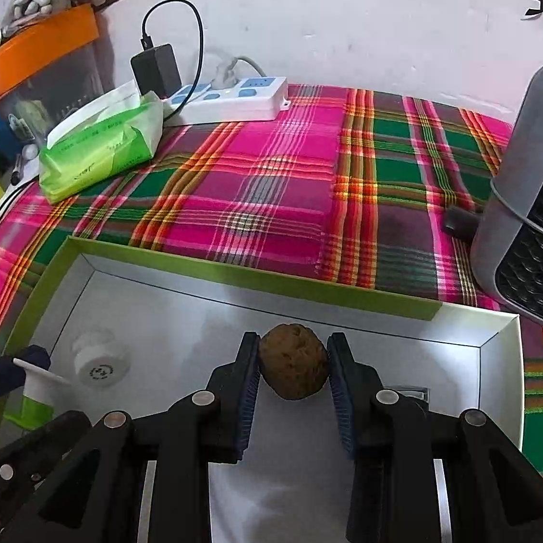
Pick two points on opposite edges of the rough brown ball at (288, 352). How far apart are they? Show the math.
Physical size ≈ 3.1 cm
Edges: (275, 326), (310, 396)
Size in the image = sqrt((310 - 275)^2 + (396 - 326)^2) = 78 px
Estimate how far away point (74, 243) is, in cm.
14.4
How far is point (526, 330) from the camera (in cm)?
12.5
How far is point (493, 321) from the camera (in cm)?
10.1
